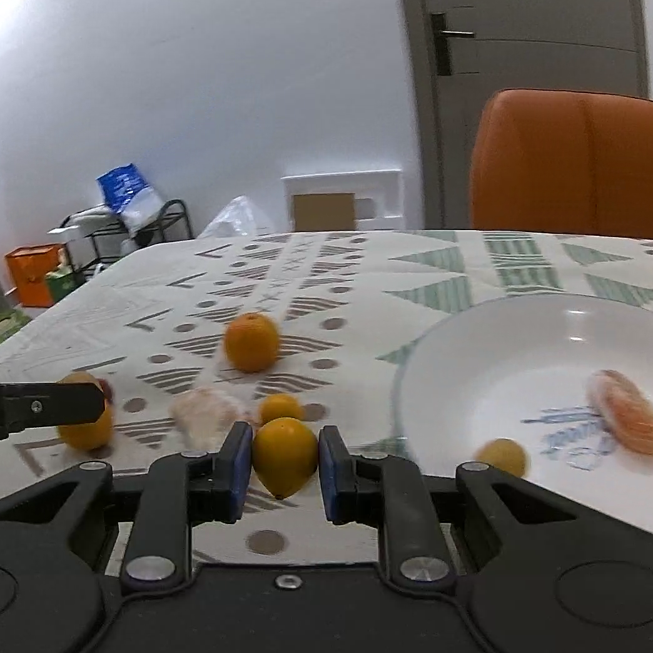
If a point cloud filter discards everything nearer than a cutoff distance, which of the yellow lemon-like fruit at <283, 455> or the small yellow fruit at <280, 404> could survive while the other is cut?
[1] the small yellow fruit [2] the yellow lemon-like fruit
1

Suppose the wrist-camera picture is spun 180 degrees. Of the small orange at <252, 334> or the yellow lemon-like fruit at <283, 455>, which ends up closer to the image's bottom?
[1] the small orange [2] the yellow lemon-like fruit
1

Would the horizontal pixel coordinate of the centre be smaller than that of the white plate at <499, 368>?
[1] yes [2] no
1

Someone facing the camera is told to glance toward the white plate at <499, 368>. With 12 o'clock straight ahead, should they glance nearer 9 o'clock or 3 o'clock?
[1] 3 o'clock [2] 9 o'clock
2

